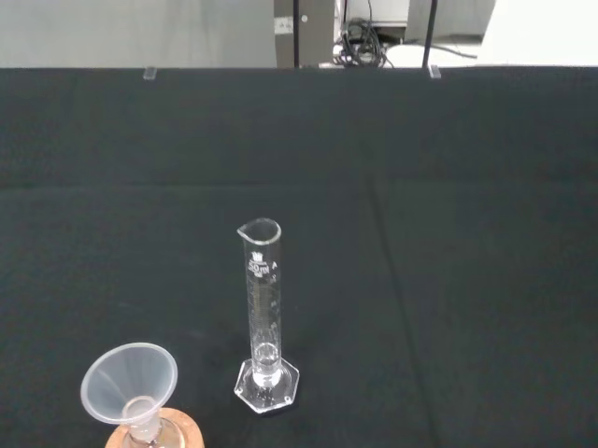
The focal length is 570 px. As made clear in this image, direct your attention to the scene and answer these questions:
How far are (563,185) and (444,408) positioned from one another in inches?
15.79

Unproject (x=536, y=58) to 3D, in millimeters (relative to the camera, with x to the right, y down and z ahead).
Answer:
(619, -440, 1516)

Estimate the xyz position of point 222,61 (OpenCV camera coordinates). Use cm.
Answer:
(-23.0, -48.2, 168.2)

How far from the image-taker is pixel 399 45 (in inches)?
112.13

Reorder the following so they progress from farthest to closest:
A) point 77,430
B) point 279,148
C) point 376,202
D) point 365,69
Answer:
point 365,69 > point 279,148 > point 376,202 > point 77,430

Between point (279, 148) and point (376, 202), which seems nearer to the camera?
point (376, 202)

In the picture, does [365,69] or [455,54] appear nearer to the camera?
[365,69]

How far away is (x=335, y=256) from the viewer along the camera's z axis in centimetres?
66.2

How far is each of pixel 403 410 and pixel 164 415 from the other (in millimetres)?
209

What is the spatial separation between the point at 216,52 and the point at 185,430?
1.372m

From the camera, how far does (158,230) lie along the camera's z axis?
2.261 feet

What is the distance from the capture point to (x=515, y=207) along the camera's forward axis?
0.735 metres

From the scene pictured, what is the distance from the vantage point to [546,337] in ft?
1.909

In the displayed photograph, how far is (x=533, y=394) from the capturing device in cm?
53.3

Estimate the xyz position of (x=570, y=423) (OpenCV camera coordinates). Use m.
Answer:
(0.239, 0.177, 0.512)

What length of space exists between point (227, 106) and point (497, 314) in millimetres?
524

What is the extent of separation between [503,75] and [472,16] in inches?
78.76

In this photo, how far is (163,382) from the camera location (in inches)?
15.74

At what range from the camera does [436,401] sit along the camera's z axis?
0.525 m

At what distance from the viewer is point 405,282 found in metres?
0.633

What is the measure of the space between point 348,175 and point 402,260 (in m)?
0.172

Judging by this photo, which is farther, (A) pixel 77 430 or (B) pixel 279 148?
(B) pixel 279 148

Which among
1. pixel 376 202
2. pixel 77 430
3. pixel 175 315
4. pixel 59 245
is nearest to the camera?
pixel 77 430
